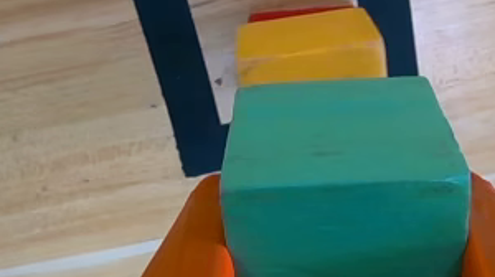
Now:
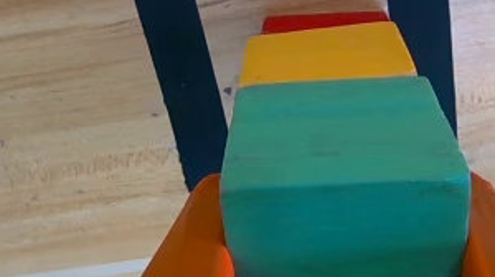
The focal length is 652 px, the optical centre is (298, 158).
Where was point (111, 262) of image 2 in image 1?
[115, 247]
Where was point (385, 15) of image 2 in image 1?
[355, 9]
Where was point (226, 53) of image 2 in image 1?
[216, 48]
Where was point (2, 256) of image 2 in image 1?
[13, 246]
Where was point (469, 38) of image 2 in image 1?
[428, 27]
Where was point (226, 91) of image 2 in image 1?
[217, 82]
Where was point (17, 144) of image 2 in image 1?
[28, 138]
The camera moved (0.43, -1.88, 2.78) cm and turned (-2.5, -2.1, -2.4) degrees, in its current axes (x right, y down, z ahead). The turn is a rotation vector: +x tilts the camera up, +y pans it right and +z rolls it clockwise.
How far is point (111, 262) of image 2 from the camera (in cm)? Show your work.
Same point in image 1: (115, 247)
Lens distortion: small
Corrected for the turn = (115, 247) rotated by (2.5, 2.1, 2.4) degrees = (138, 210)
Parallax in y = 210 − 262 = -52 px
Pixels from centre = 210 − 158 = 52 px
Depth = (focal length × move down − pixels from centre × move ahead) / parallax = (652 × (-1.88) − 52 × 2.78) / (-52) = (-1225.76 − 144.56) / (-52) = -1370.32 / (-52) = 26.4 cm
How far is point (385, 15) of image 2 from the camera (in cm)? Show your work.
Same point in image 1: (355, 9)
Lens distortion: small
Corrected for the turn = (355, 9) rotated by (2.5, 2.1, 2.4) degrees = (387, -19)
Parallax in y = -19 − 15 = -34 px
Pixels from centre = -19 − 158 = -177 px
Depth = (focal length × move down − pixels from centre × move ahead) / parallax = (652 × (-1.88) − (-177) × 2.78) / (-34) = (-1225.76 − (-492.06)) / (-34) = -733.7 / (-34) = 21.6 cm
